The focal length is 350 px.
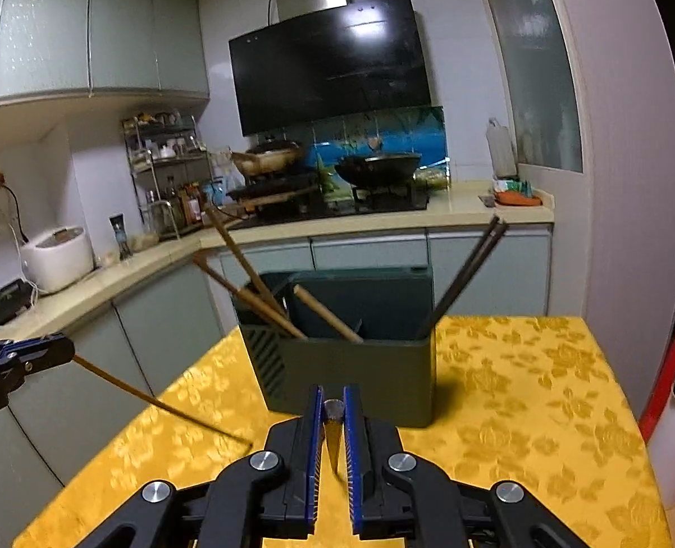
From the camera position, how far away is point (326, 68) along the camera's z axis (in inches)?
50.45

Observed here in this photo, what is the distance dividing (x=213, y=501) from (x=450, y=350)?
47.7cm

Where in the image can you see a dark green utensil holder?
[364,381]

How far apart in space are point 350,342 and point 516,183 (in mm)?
1231

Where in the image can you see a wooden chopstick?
[156, 402]

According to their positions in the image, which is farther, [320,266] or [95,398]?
[320,266]

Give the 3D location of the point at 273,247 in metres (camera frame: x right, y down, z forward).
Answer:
(-0.215, -0.092, 1.152)

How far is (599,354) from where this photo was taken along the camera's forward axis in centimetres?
39.1

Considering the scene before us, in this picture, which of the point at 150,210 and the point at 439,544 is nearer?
the point at 439,544

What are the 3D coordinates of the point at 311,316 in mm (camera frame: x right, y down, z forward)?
(-30, 48, 389)

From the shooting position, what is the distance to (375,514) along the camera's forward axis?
5.8cm

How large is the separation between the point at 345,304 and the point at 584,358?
358 mm

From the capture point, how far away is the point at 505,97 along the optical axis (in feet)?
4.049

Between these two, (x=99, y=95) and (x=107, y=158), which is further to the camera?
(x=107, y=158)

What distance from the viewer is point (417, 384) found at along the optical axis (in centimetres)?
32.7

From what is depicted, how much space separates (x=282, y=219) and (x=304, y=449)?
1186 mm

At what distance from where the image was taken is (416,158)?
3.787ft

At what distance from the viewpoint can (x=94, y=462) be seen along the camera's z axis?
1.074ft

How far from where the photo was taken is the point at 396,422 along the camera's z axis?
355mm
